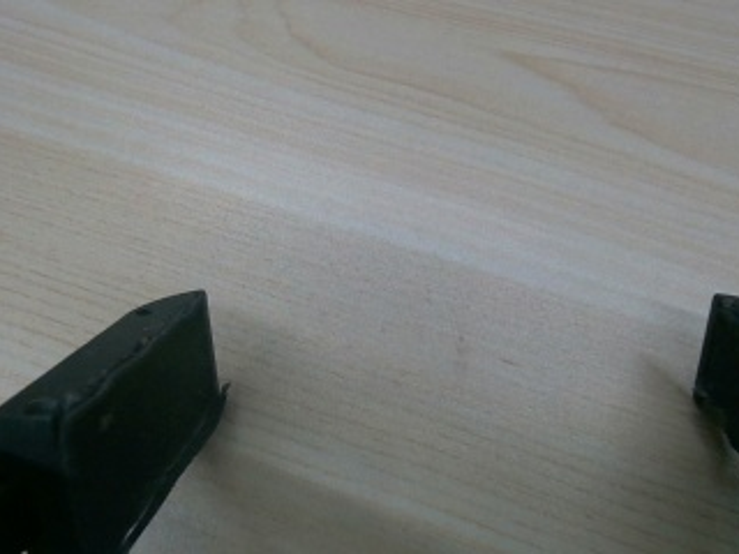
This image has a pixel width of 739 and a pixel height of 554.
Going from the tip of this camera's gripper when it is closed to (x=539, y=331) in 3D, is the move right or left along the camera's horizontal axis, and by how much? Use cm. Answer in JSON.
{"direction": "right", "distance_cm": 2.6}

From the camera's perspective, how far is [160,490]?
76mm

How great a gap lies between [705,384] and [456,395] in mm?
53

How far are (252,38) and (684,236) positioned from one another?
0.153 m

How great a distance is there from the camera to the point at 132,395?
0.069 m

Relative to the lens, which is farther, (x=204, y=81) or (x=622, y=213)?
(x=204, y=81)

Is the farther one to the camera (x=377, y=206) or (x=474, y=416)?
(x=377, y=206)

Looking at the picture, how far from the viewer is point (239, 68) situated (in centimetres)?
17.0

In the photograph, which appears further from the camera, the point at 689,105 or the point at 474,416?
the point at 689,105

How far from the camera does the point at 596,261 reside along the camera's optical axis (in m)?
0.133

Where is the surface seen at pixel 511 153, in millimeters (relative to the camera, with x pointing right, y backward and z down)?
(43, -149, -38)

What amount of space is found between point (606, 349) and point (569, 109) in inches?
3.12

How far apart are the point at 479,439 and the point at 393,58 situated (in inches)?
4.90

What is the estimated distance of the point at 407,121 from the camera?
15.6cm

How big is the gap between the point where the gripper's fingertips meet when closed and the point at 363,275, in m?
0.032

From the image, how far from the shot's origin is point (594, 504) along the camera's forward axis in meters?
0.109

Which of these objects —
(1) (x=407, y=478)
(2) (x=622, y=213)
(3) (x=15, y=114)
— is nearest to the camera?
(1) (x=407, y=478)

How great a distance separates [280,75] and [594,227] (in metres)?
0.111

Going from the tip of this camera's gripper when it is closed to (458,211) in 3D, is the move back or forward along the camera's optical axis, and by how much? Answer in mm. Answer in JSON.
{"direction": "forward", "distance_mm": 31}

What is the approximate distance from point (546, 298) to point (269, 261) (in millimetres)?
75

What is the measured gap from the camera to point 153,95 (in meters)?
0.167

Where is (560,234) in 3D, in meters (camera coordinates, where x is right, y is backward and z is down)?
(0.054, -0.137, -0.012)

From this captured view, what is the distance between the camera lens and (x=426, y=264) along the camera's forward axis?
136 mm

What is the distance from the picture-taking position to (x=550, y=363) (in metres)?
0.122

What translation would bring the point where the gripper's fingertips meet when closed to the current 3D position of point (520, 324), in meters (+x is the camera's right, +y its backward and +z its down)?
(0.021, -0.016, 0.006)

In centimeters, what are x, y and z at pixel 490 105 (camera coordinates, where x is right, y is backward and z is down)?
(3.9, -15.7, -5.5)

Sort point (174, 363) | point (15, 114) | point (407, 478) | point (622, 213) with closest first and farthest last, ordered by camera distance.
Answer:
point (174, 363)
point (407, 478)
point (622, 213)
point (15, 114)
